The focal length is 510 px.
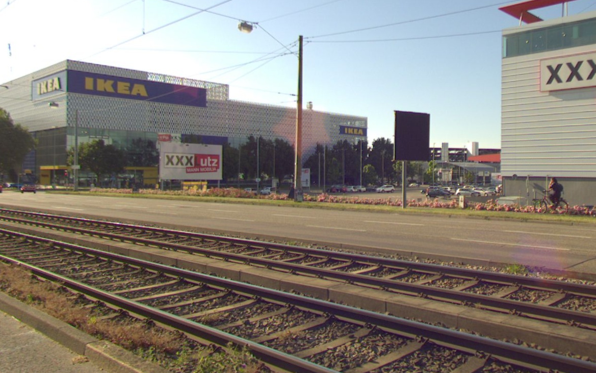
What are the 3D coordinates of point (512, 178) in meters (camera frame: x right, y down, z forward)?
(31.19, -1.09, 71.11)

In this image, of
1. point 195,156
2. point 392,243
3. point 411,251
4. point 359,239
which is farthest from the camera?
point 195,156

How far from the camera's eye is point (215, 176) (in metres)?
64.9

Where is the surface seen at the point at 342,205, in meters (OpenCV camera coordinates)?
(3.25, 1.30, 36.30)

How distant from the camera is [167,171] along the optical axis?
60963 millimetres

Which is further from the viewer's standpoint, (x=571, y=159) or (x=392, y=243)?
(x=571, y=159)

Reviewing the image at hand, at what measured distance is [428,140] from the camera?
93.1 ft

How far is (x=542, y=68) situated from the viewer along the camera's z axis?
66.7 m

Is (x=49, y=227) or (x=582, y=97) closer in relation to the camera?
(x=49, y=227)

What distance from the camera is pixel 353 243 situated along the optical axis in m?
12.9

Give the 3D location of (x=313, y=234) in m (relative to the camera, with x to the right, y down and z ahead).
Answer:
(0.50, 1.38, 15.16)

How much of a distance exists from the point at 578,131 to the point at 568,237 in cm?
5833

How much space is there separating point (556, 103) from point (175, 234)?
2568 inches

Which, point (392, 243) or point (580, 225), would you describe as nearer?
point (392, 243)

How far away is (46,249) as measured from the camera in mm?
12741

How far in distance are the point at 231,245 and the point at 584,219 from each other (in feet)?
50.7

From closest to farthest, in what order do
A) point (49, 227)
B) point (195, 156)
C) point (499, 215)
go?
point (49, 227) → point (499, 215) → point (195, 156)

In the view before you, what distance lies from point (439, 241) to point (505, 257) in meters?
3.04

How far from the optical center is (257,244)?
12.1 m

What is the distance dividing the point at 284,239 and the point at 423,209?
1899 centimetres

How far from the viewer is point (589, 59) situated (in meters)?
61.9

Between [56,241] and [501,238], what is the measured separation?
12269 millimetres

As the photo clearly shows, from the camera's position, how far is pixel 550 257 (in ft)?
33.9
